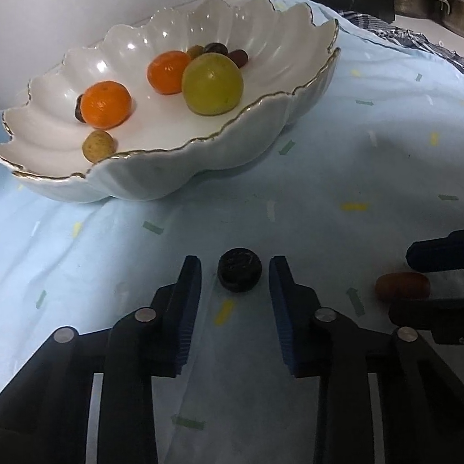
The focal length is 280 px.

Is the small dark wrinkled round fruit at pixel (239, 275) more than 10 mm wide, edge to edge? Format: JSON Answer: {"result": true}
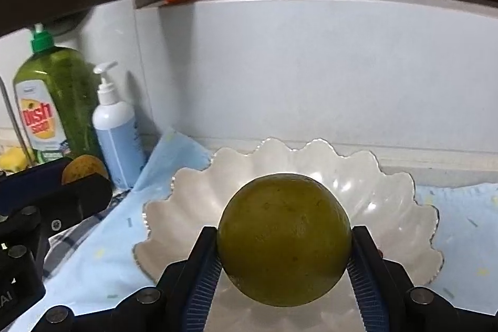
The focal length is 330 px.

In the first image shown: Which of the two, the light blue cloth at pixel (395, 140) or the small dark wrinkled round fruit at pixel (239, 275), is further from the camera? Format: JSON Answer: {"result": "light blue cloth"}
